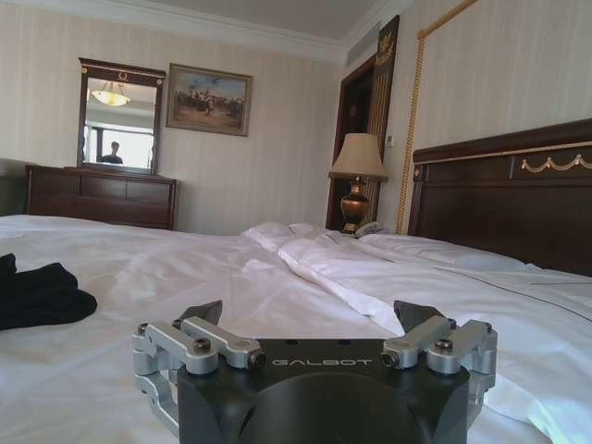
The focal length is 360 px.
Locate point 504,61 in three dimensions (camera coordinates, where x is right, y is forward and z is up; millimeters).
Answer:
(985, 1641, 750)

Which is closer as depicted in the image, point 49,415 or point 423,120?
point 49,415

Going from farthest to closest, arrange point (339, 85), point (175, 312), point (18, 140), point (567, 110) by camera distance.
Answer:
point (339, 85) > point (18, 140) > point (567, 110) > point (175, 312)

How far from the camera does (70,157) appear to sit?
3352 millimetres

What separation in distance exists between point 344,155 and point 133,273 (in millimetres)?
1979

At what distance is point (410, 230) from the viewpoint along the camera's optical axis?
7.125 ft

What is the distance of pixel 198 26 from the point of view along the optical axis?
347.3cm

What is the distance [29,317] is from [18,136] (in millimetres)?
3531

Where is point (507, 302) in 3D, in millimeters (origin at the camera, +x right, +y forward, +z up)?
(307, 506, -111)

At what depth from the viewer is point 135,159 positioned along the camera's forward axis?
3447 millimetres

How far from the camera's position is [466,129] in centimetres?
185.6

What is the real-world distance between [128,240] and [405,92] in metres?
2.083

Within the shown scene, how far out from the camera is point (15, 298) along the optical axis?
0.546 meters

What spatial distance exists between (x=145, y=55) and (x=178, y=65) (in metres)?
0.302

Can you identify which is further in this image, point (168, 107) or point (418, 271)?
point (168, 107)

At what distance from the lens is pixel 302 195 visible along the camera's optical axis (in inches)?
152.49

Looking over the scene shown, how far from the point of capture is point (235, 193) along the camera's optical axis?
12.203 feet

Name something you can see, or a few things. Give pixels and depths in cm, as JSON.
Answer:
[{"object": "clothes", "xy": [42, 294], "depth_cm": 58.6}]
